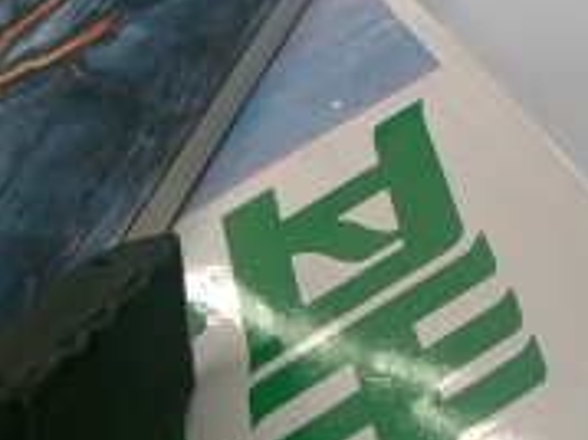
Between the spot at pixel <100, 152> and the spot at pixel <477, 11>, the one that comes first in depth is the spot at pixel <100, 152>.
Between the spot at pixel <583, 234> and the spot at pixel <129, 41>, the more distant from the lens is the spot at pixel <129, 41>.
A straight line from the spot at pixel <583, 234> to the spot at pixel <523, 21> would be 7 centimeters long.
